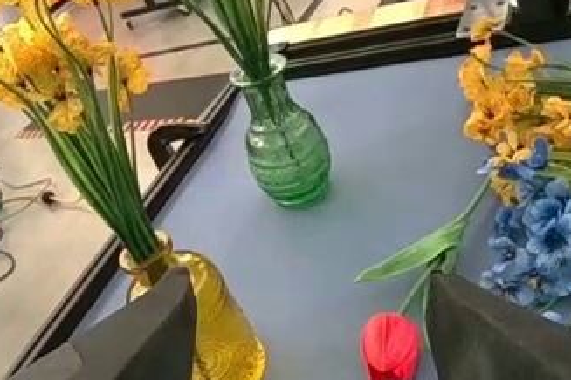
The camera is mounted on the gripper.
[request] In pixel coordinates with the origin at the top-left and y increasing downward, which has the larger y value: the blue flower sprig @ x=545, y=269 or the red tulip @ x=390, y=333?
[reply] The red tulip.
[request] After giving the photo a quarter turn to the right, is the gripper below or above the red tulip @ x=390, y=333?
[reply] Above.
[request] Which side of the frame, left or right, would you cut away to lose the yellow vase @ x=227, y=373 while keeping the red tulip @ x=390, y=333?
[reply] Left.
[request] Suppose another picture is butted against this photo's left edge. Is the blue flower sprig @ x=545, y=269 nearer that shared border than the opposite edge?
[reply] No.
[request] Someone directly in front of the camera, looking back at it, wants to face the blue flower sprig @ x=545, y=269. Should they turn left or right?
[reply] Left.
